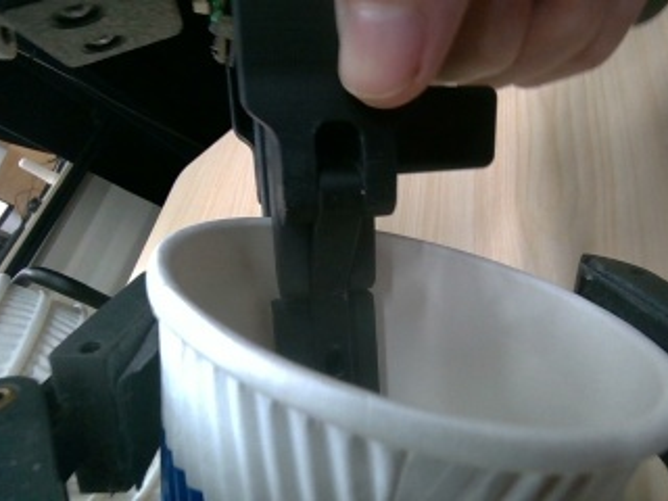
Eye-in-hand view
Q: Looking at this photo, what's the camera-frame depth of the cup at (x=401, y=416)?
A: 0.044 m.
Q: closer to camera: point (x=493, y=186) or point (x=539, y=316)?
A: Point (x=539, y=316).
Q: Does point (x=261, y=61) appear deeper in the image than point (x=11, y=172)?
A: No.
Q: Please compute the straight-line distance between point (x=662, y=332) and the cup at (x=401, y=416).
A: 0.053 m.
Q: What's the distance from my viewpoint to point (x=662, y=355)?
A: 0.066 m.
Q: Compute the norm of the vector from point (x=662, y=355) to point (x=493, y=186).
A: 0.146 m.
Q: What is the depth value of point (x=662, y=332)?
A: 0.070 m.
